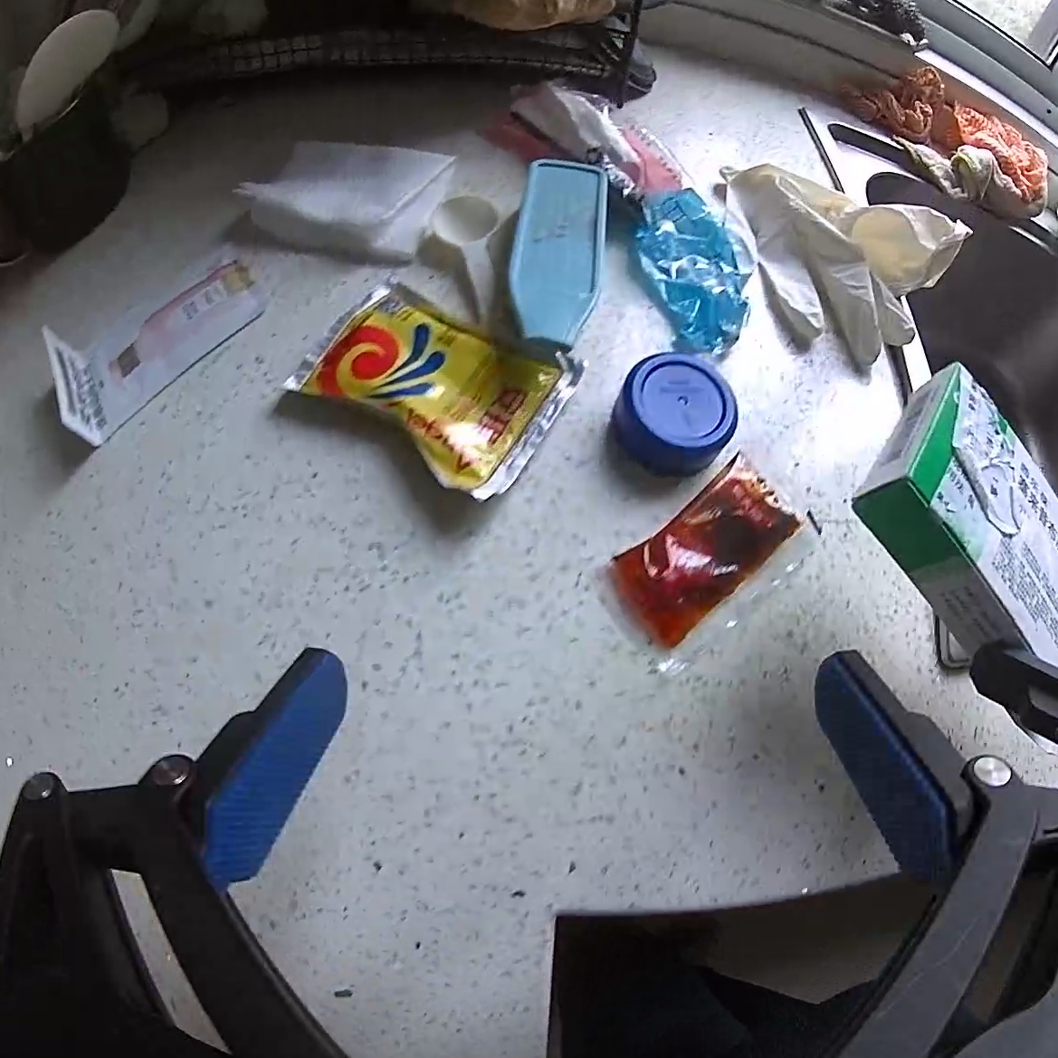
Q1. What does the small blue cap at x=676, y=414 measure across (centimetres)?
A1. 4.1 cm

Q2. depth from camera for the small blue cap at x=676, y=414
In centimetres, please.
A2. 18.6 cm

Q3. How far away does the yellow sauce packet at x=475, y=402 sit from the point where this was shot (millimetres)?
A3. 190 mm

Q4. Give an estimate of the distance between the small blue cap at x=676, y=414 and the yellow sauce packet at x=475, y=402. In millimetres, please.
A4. 70 mm

